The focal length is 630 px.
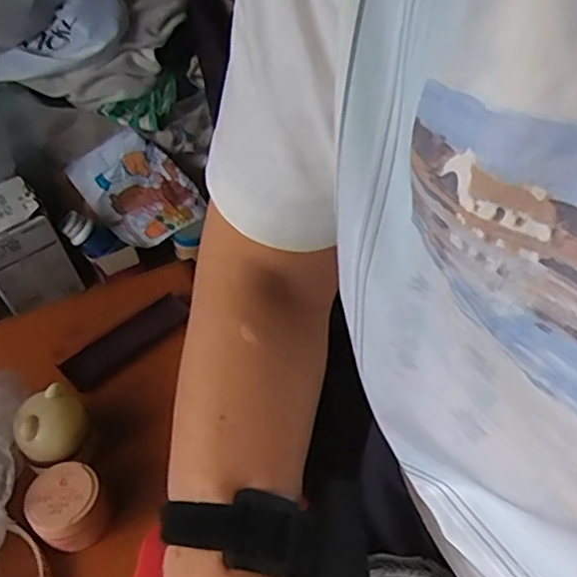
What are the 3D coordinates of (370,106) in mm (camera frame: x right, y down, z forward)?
(30, -65, 229)

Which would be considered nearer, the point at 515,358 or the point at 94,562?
the point at 515,358

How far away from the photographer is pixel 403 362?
0.27m

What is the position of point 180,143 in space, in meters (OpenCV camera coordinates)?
(-0.192, -0.257, 1.122)

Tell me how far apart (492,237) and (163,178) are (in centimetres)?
95.3

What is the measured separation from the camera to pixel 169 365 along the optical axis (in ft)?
2.35

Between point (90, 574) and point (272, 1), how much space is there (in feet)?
1.62

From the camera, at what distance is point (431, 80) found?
202 mm

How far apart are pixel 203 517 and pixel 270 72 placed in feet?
0.67

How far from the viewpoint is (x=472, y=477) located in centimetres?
27.3

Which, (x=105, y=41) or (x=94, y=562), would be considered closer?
(x=94, y=562)

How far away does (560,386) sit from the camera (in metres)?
0.19

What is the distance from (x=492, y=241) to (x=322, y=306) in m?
0.17

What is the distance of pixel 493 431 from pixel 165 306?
1.896ft

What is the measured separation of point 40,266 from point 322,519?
787 mm

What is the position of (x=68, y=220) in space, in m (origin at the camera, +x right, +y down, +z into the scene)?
(-0.340, -0.105, 0.975)

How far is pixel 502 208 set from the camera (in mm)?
191

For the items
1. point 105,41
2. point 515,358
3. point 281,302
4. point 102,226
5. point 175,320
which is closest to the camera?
point 515,358

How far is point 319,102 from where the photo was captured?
0.25 metres

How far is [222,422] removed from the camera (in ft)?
1.02

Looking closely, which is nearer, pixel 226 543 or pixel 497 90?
pixel 497 90

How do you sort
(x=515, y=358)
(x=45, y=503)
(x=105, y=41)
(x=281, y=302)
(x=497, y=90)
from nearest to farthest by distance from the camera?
(x=497, y=90) < (x=515, y=358) < (x=281, y=302) < (x=45, y=503) < (x=105, y=41)

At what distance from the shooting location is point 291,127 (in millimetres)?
261
